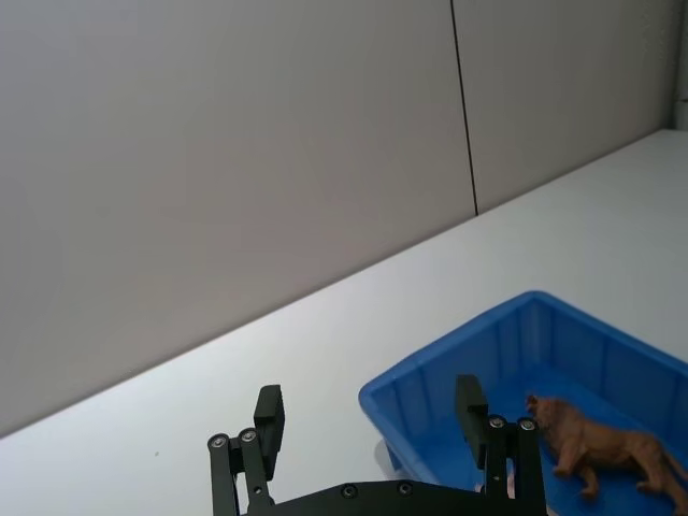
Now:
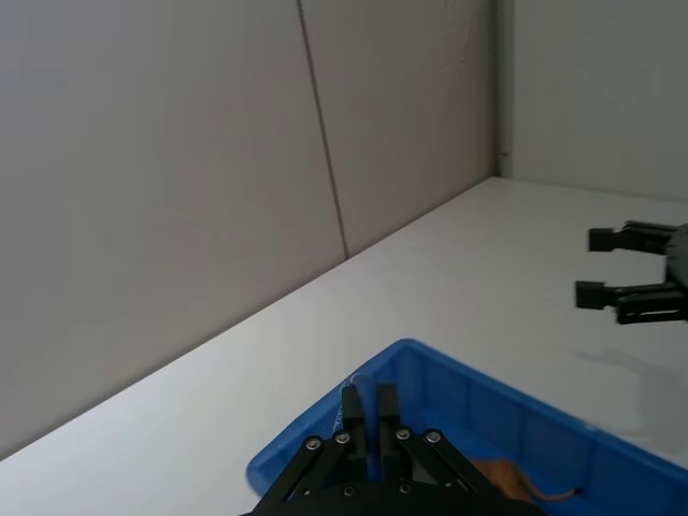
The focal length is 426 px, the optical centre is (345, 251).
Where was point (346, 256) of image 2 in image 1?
[477, 212]
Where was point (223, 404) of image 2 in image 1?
[343, 340]
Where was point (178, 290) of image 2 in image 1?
[309, 232]
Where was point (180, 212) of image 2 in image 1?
[313, 157]
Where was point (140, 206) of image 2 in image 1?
[279, 150]
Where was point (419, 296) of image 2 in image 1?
[556, 256]
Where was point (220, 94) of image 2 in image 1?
[356, 39]
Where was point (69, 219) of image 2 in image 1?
[220, 159]
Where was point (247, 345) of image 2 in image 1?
[370, 290]
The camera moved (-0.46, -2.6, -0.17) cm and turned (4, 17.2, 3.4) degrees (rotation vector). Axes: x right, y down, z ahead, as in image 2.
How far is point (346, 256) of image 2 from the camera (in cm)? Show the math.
In image 1: (477, 212)
Lens distortion: small
Without the rotation = (477, 212) rotated by (-4, -17.2, -3.4) degrees = (343, 239)
Parallax in y = 239 − 256 = -17 px
Pixels from centre = 239 − 251 = -12 px
Depth = (focal length × move down − pixels from centre × move ahead) ÷ parallax = (426 × (-2.6) − (-12) × (-0.17)) ÷ (-17) = (-1107.6 − 2.04) ÷ (-17) = -1109.64 ÷ (-17) = 65.3 cm
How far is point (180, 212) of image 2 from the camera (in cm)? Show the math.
In image 1: (313, 157)
Lens distortion: small
Without the rotation = (313, 157) rotated by (-4, -17.2, -3.4) degrees = (173, 188)
Parallax in y = 188 − 212 = -24 px
Pixels from centre = 188 − 251 = -63 px
Depth = (focal length × move down − pixels from centre × move ahead) ÷ parallax = (426 × (-2.6) − (-63) × (-0.17)) ÷ (-24) = (-1107.6 − 10.71) ÷ (-24) = -1118.31 ÷ (-24) = 46.6 cm
